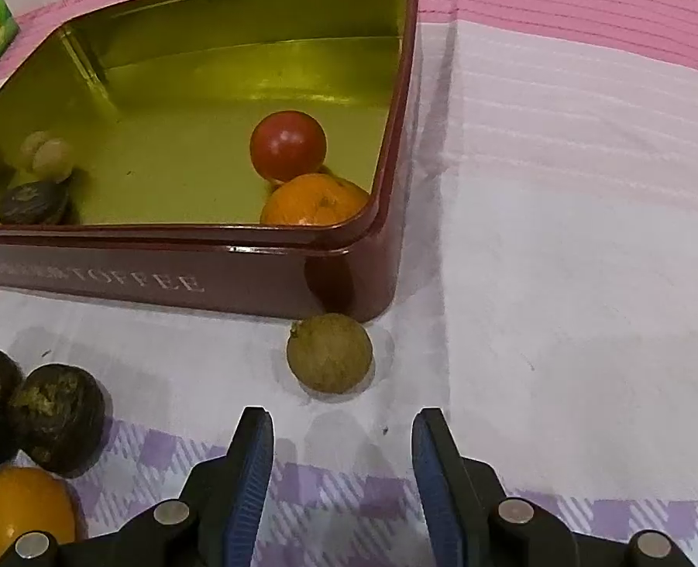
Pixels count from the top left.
- dark fruit position in the image: (32,204)
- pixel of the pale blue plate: not found
- can see the orange: true
- loose longan in frame: true
